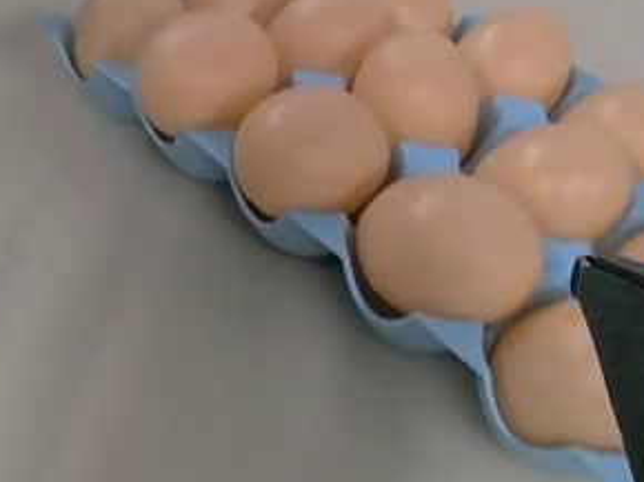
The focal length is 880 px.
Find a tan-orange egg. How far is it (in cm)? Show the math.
Location: (551, 396)
Endpoints: (528, 315), (567, 445)
Apparent span = sqrt((567 - 528)^2 + (445 - 315)^2) = 136 px
Physical span: about 3.3 cm
Depth = focal length * physical span / apparent span = 880 * 3.3 / 136 = 21.4 cm
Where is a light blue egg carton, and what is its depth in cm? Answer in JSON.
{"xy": [200, 152], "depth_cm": 28.1}
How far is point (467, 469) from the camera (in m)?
0.226
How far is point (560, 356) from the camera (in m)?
0.220
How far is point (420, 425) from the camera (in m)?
0.236
